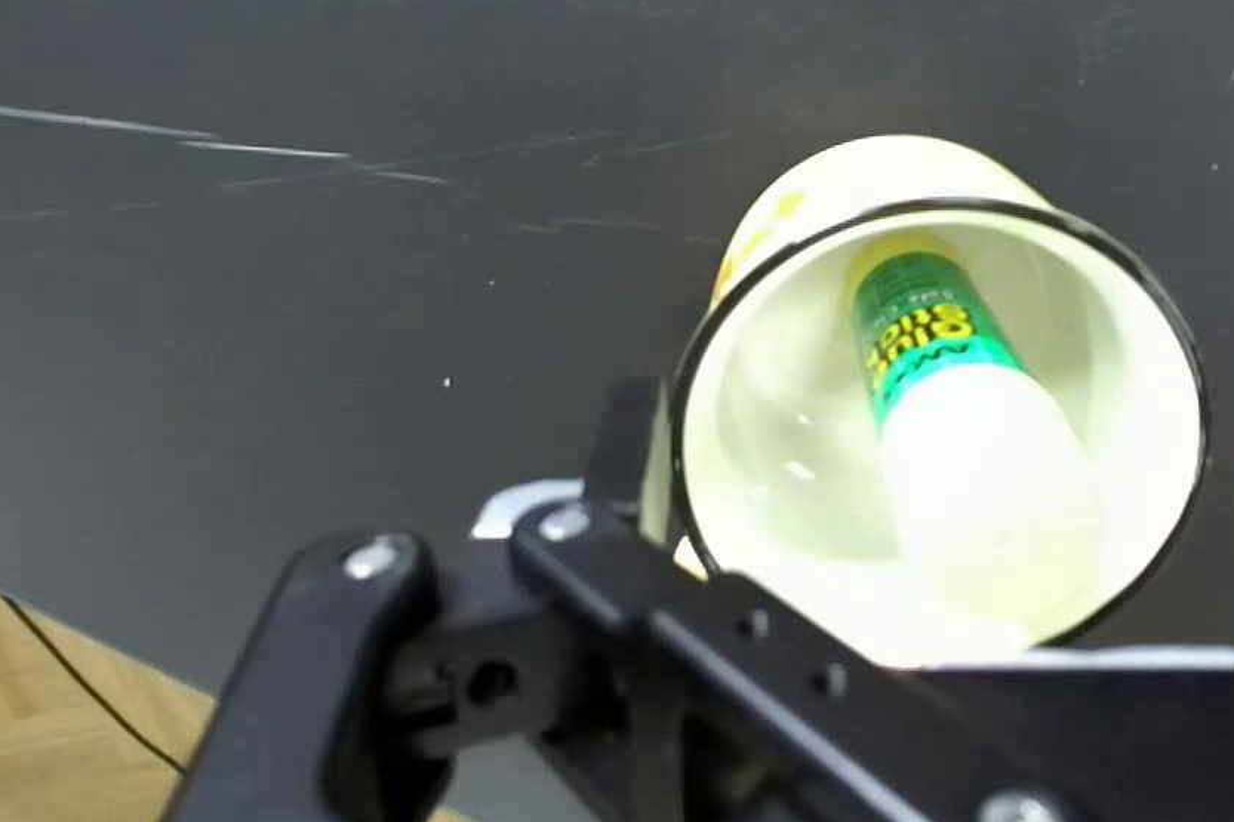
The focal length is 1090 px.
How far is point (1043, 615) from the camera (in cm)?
17.5
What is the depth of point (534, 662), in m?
0.114
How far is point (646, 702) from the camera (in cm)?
9.4
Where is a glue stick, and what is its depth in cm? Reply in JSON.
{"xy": [988, 483], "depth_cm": 16.1}
